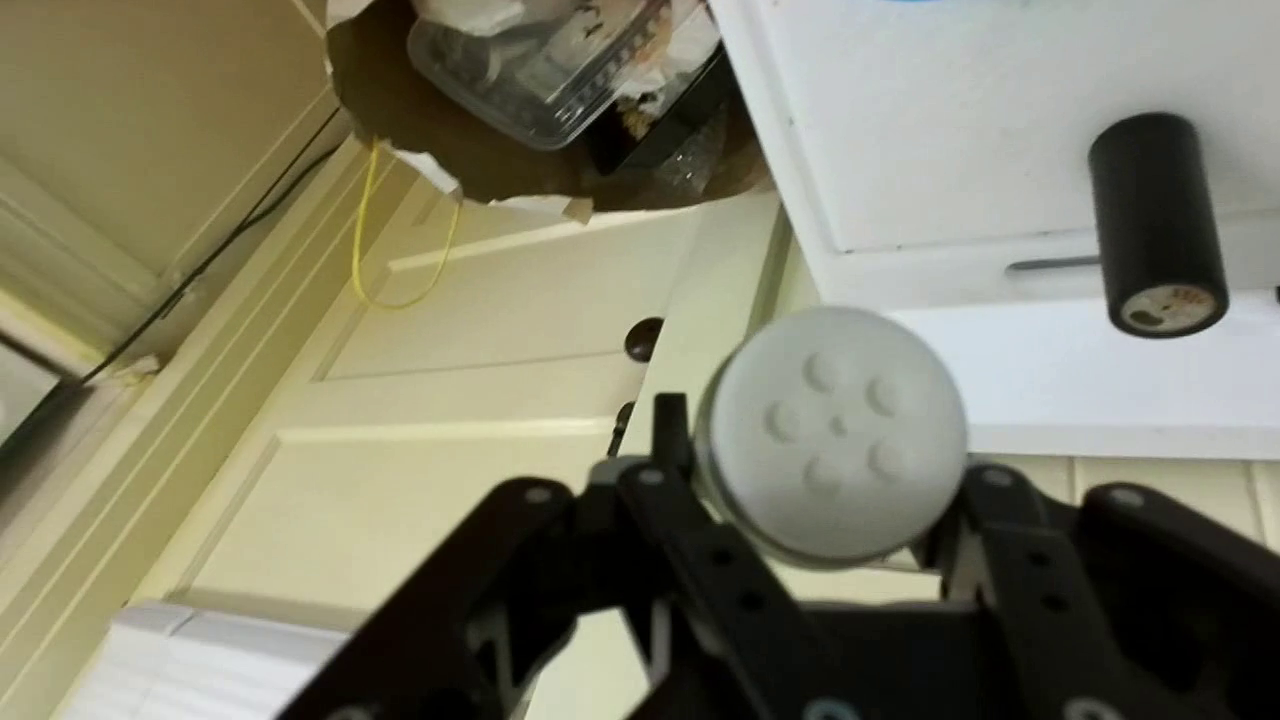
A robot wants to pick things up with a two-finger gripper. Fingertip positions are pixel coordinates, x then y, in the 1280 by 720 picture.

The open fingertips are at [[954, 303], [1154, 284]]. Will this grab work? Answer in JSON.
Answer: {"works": false, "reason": "finger_hits_object"}

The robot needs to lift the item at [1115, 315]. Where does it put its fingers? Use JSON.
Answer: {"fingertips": [[1069, 263], [1256, 235]]}

